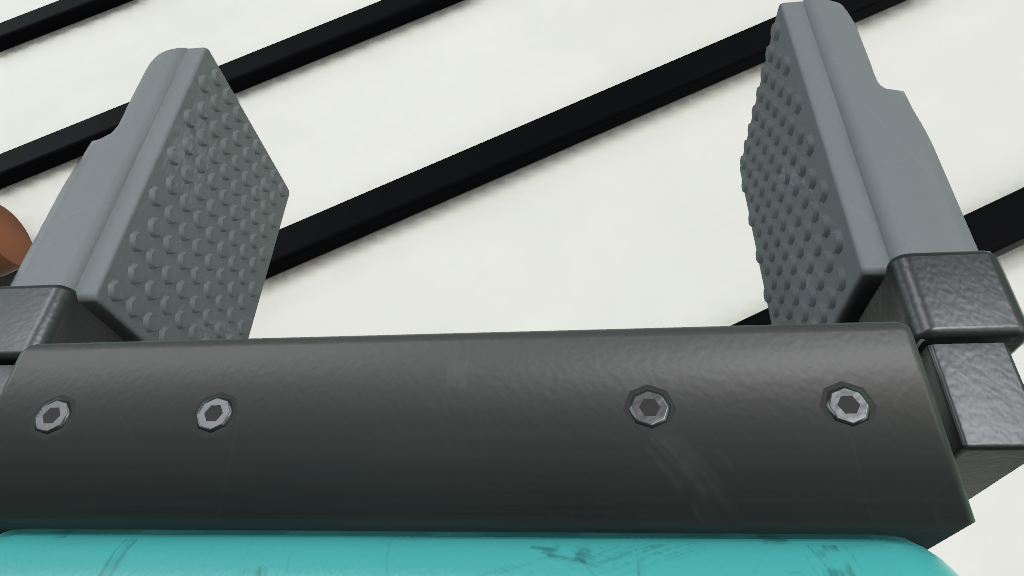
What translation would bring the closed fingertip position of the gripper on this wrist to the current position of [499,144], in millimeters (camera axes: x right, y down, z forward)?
(-4, -54, 285)

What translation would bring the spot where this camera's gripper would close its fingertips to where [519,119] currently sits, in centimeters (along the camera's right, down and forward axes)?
(0.8, -7.6, 31.3)

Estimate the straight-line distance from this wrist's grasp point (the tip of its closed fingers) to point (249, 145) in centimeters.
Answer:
4.8

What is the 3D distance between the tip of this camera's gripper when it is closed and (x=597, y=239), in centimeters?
25.9

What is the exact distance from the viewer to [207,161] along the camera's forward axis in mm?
114

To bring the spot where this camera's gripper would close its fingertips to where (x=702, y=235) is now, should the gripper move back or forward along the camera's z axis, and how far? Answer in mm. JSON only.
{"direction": "forward", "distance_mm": 244}

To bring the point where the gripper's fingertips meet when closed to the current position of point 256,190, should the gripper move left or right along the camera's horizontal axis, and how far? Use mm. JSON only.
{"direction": "left", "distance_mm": 46}

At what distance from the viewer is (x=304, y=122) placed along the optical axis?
471 millimetres

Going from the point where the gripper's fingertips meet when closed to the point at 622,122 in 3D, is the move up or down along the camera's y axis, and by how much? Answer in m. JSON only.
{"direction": "up", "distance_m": 0.069}

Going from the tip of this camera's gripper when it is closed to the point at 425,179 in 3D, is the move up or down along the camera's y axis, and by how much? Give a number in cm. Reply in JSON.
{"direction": "up", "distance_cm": 3.2}

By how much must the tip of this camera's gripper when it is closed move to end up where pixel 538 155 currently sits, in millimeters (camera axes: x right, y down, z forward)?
(19, -47, 284)

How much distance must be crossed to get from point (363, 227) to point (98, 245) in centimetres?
30.8

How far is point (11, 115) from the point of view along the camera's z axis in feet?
1.737

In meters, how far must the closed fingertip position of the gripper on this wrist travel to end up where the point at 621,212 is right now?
0.269

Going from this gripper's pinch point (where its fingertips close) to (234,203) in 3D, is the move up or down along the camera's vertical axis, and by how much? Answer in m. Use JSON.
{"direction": "down", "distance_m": 0.018}

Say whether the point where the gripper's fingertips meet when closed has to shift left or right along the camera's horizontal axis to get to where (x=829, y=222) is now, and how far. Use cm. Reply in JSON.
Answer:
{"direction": "right", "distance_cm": 4.4}

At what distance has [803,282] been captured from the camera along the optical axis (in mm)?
98

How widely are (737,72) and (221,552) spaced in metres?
0.432

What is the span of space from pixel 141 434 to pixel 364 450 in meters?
0.024

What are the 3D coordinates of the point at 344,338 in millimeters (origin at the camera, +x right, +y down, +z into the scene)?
(-18, 5, 72)
